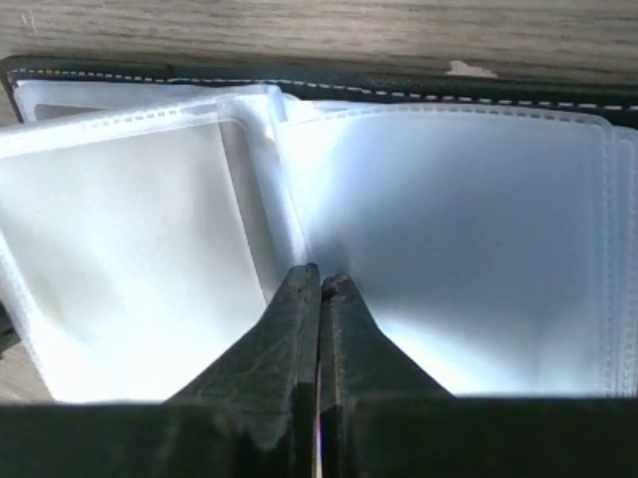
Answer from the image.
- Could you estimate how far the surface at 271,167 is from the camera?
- Roughly 13.4 centimetres from the viewpoint.
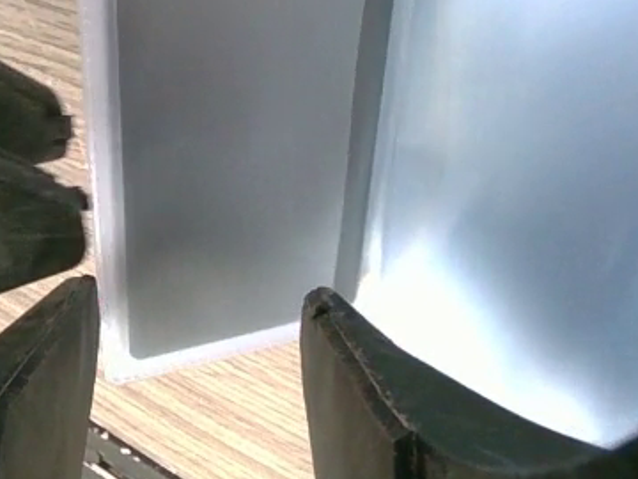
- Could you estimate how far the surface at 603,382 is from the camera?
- Roughly 16.0 centimetres from the viewpoint.
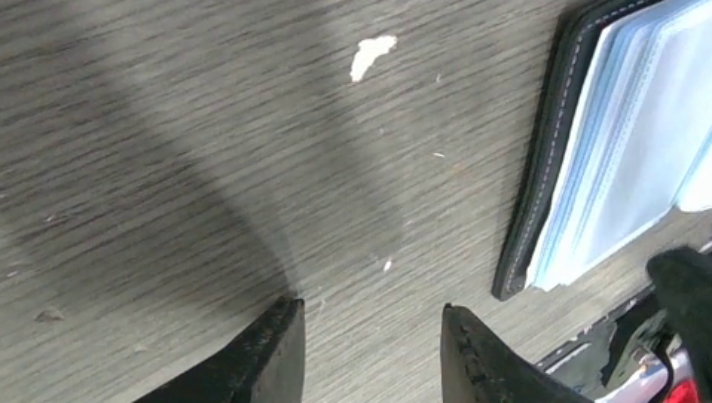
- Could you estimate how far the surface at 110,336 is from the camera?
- Roughly 12.3 centimetres from the viewpoint.
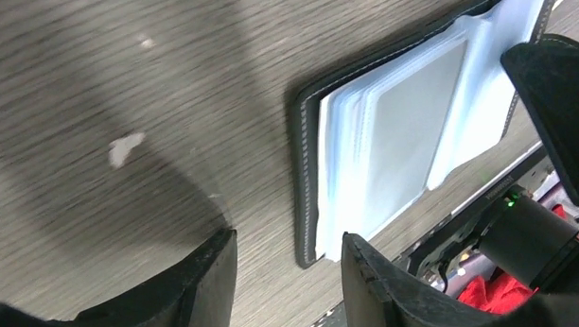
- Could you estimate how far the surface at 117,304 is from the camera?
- Roughly 7.8 centimetres from the viewpoint.
